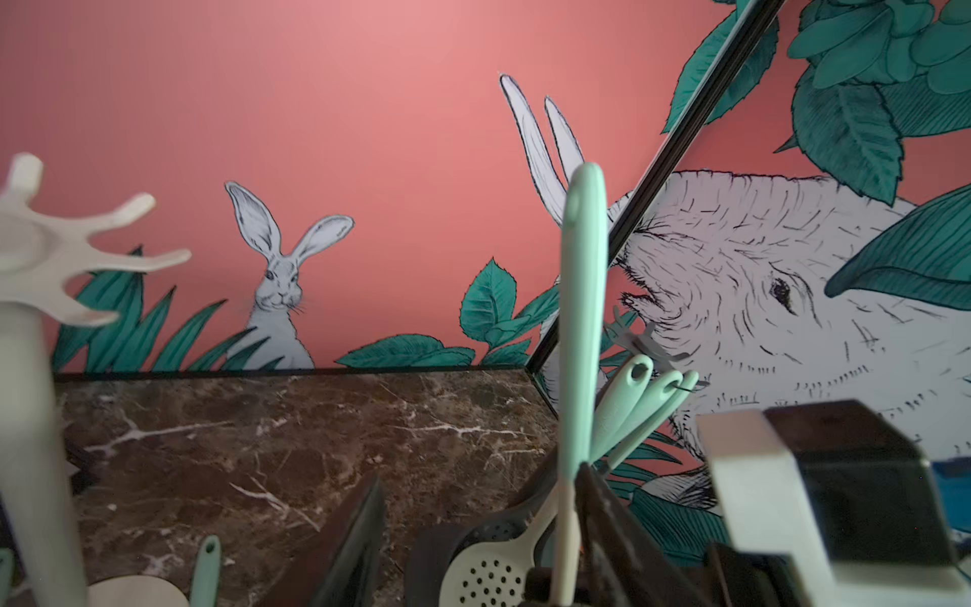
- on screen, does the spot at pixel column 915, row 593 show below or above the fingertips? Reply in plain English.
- In the picture, the spot at pixel column 915, row 593 is below the fingertips.
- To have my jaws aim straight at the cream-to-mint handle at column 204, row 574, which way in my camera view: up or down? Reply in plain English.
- For the fingers to point right at the cream-to-mint handle at column 204, row 574, the wrist-cam view says move down.
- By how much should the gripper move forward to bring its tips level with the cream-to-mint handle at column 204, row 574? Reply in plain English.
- Along the gripper's pointing direction, the cream-to-mint handle at column 204, row 574 lies ahead of the fingertips by 12.8cm.
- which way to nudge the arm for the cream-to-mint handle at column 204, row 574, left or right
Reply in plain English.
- To center on the cream-to-mint handle at column 204, row 574, the arm must translate left.
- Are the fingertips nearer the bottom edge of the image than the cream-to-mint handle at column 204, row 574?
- No.
